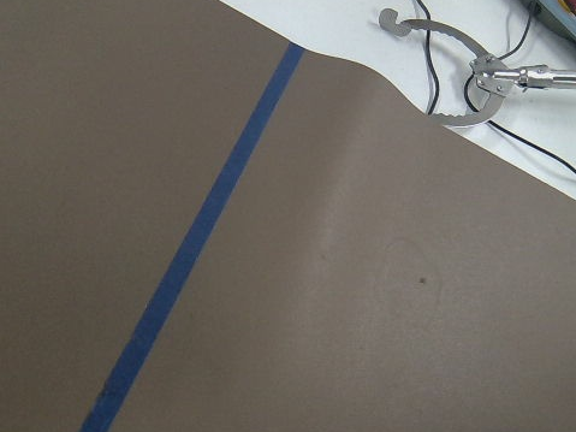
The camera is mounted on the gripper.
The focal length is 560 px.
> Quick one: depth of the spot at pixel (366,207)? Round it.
Around 32 cm.
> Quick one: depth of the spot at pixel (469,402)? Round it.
Around 28 cm.
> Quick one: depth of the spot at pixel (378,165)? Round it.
Around 34 cm.
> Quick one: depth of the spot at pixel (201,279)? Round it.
Around 27 cm.
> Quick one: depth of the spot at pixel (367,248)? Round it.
Around 30 cm.
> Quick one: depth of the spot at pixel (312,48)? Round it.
Around 52 cm.
